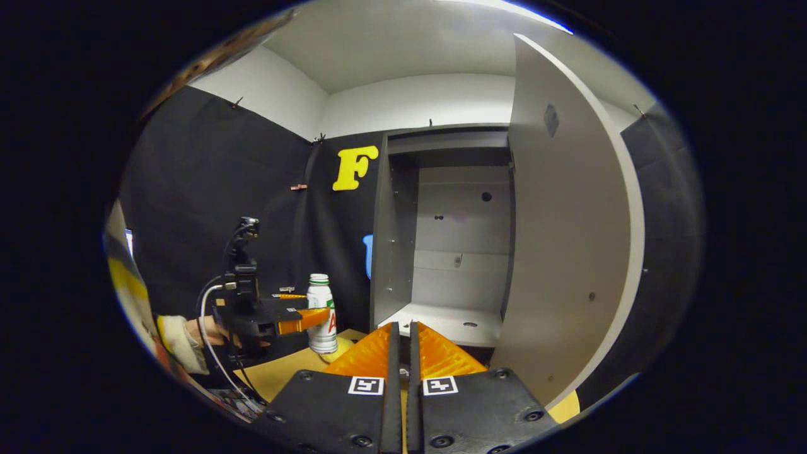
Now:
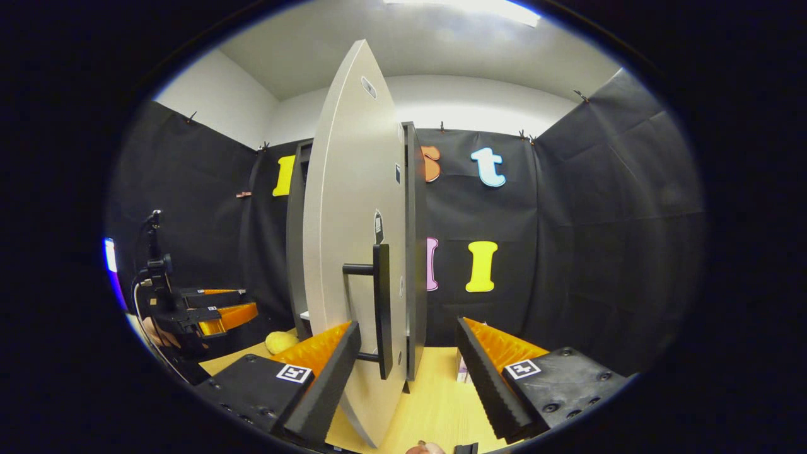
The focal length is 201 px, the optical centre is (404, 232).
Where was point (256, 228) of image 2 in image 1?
[313, 223]
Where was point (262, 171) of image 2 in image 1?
[319, 163]
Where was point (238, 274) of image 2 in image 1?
[287, 270]
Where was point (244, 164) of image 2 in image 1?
[299, 156]
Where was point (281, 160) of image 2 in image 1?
[341, 153]
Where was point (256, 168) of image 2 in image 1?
[312, 160]
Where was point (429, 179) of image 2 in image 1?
hidden
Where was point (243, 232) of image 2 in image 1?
[297, 226]
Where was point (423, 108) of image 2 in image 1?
[487, 107]
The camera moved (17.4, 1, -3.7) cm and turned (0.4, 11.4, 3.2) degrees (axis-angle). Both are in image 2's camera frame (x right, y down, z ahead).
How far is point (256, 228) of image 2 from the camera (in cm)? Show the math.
In image 1: (313, 223)
Lens distortion: too large to triangulate
Depth ≈ 103.0 cm
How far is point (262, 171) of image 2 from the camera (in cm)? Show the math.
In image 1: (319, 163)
Lens distortion: too large to triangulate
Depth ≈ 109.8 cm
